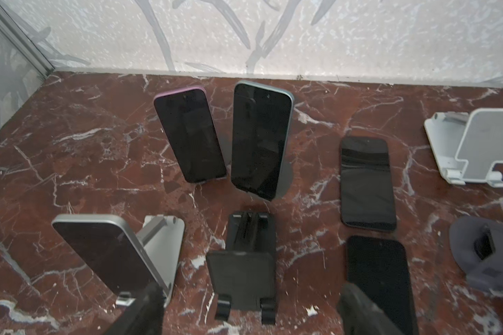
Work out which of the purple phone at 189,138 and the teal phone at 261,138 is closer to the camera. teal phone
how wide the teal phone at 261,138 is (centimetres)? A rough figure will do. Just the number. 7
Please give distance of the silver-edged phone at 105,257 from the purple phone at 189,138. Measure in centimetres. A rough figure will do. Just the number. 17
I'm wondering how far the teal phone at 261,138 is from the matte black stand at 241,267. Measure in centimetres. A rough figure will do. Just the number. 14
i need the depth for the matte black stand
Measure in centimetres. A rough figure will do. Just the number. 23
